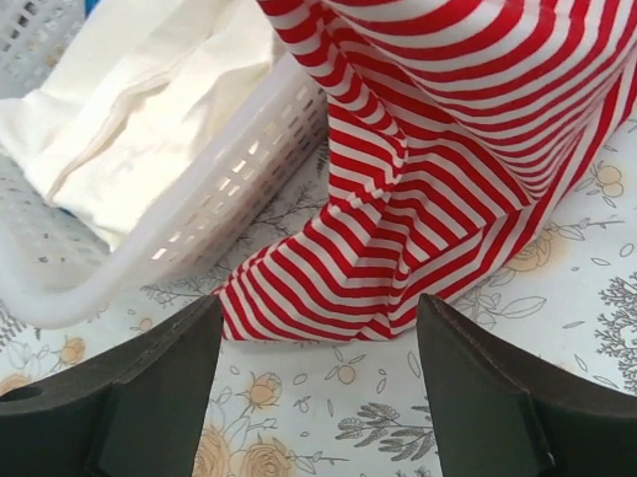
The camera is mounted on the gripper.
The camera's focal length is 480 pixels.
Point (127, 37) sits 12.3 in from the camera.
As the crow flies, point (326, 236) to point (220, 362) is 4.5 in.
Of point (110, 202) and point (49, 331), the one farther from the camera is point (49, 331).
